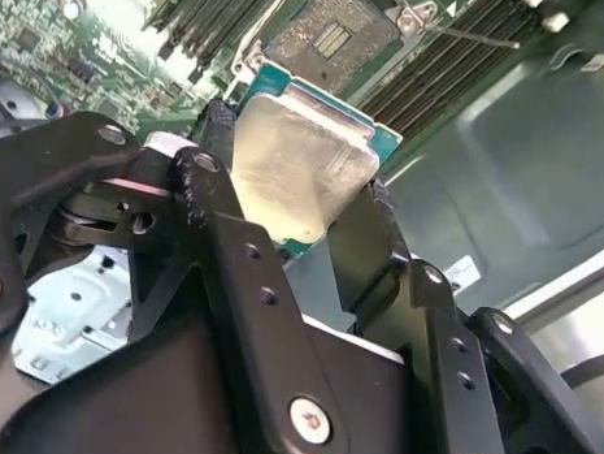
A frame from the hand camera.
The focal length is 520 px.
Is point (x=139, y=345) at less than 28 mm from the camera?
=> No
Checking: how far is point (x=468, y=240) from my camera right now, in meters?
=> It's roughly 0.262 m from the lens.
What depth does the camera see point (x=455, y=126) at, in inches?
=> About 12.6 in.
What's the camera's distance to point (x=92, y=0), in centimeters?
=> Roughly 26.6 cm from the viewpoint.
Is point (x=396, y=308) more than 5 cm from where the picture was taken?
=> Yes
